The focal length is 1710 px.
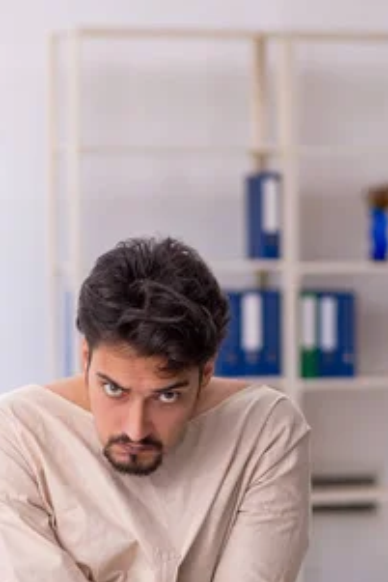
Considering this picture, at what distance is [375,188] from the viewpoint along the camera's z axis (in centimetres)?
654

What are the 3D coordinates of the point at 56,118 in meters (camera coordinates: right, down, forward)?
(-0.51, -0.64, 6.37)

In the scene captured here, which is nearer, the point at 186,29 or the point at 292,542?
the point at 292,542

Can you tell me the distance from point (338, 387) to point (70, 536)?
4.16m

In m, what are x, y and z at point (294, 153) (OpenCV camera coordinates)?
(0.36, -0.49, 6.22)

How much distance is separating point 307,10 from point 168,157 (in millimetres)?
795

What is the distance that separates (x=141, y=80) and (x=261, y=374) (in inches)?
49.5

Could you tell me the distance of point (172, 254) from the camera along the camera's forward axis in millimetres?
2454

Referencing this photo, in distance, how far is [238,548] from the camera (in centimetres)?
244

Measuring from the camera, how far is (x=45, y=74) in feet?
21.4

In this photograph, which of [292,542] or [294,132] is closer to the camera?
[292,542]

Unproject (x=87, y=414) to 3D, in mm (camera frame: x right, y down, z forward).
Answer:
(-157, 182, 2522)

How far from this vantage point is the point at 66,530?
242 cm

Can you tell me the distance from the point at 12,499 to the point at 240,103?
444 cm

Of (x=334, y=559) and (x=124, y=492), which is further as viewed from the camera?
(x=334, y=559)

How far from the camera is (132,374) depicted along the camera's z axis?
7.78 feet

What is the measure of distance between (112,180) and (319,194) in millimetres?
819

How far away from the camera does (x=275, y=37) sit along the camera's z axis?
20.8 ft

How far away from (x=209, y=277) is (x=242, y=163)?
14.0 ft

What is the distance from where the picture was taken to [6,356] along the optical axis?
6.44 m

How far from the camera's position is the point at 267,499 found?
249cm
